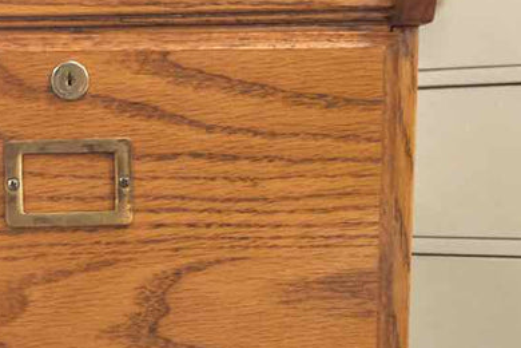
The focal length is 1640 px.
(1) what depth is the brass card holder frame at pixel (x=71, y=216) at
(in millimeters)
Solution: 984
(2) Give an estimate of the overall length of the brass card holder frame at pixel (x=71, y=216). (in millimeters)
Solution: 77
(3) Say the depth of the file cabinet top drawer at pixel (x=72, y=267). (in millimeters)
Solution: 991
